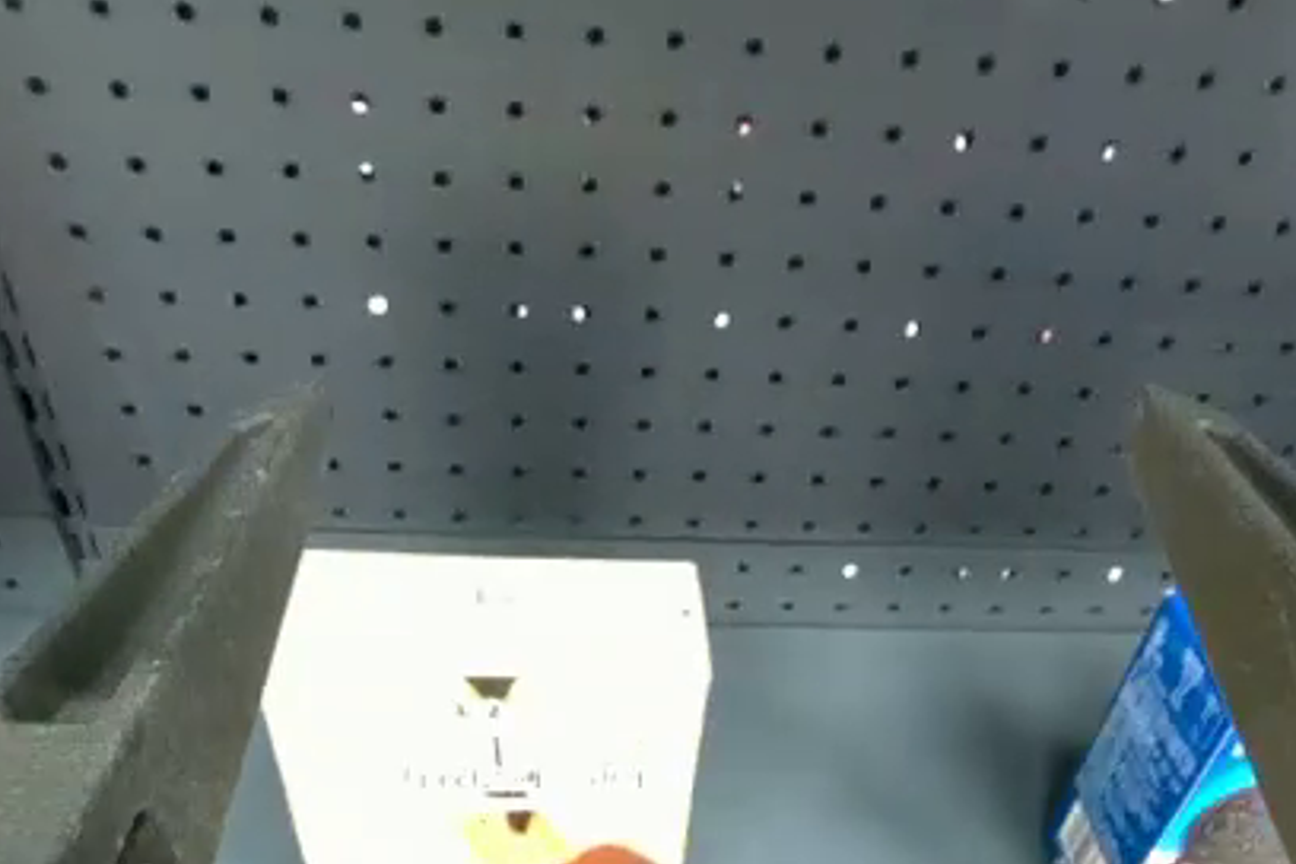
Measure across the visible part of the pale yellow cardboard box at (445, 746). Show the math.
Real size ~ 11.8 cm
Opposite edges: (276, 740), (698, 756)
Size in the image = sqrt((698 - 276)**2 + (756 - 740)**2) = 422 px
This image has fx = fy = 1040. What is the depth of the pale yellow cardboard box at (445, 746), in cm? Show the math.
Distance = focal length * real size / size in the image = 1040 * 11.8 / 422 = 29.1 cm
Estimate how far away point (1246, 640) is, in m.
0.10
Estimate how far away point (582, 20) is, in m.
0.32
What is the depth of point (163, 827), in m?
0.08
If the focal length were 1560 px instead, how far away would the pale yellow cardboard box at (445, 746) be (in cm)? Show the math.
Distance = focal length * real size / size in the image = 1560 * 11.8 / 422 = 43.6 cm
